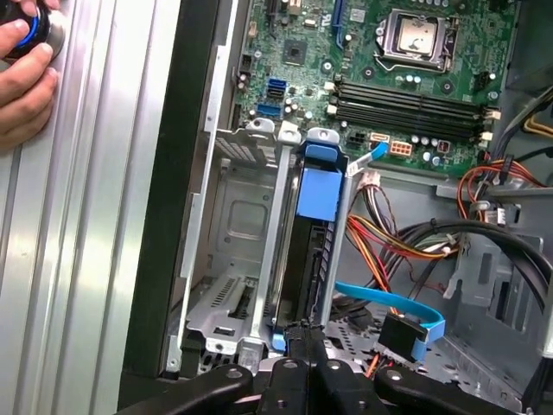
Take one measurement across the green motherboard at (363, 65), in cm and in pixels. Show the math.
Real size ~ 24.5 cm
Edges: (245, 43), (500, 92)
Size in pixels = sqrt((500 - 245)**2 + (92 - 43)**2) = 260 px
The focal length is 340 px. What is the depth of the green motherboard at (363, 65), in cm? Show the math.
Distance = focal length * real size / size in pixels = 340 * 24.5 / 260 = 32.0 cm
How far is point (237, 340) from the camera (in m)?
0.192
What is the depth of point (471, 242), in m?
0.282
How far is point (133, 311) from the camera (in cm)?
17.1
